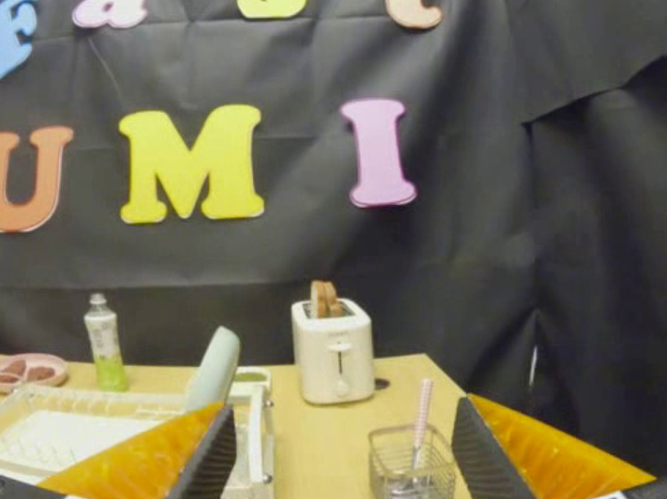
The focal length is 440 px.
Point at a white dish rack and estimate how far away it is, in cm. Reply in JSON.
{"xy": [50, 426], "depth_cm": 49.0}
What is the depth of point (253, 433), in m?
0.436
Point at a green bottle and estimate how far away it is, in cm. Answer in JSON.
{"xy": [98, 320], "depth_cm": 71.7}
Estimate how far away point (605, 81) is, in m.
0.735
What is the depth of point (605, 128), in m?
0.762
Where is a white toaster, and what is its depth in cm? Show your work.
Position in the image: (330, 341)
Edges: (295, 354), (372, 348)
Size in pixels = √((372 - 295)² + (354 - 348)²) = 77 px
Actual size ≈ 12.8 cm
Distance = focal length × actual size / size in pixels = 440 × 12.8 / 77 = 73.1 cm
